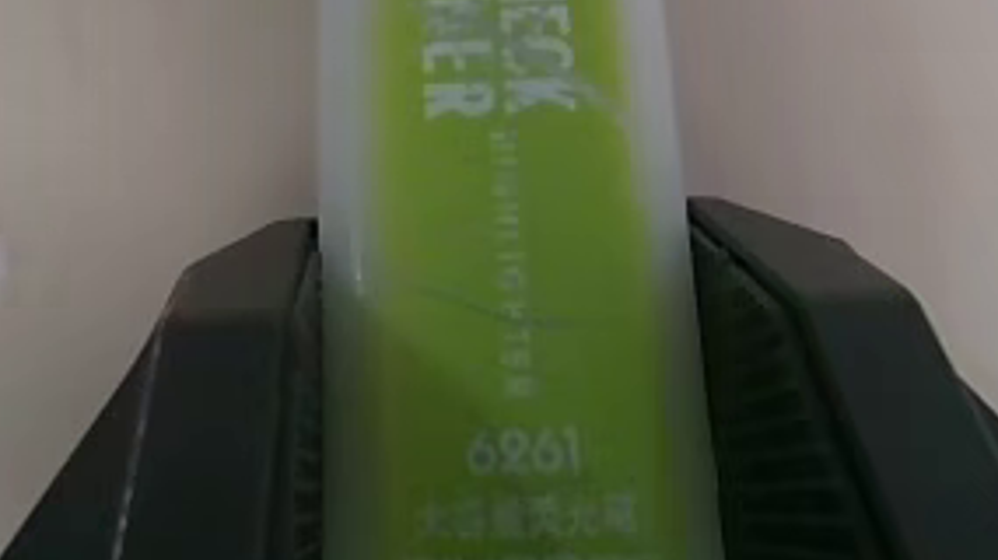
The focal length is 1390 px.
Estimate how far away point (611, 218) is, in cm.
8.5
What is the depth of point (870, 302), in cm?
7.4
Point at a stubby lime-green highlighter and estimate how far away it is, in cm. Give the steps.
Location: (495, 106)
Endpoints: (324, 76), (671, 72)
Apparent size = √((671 − 324)² + (76 − 72)²) = 347 px
True size ≈ 2.2 cm
Depth = focal length × true size / apparent size = 1390 × 2.2 / 347 = 8.8 cm
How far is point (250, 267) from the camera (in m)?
0.085
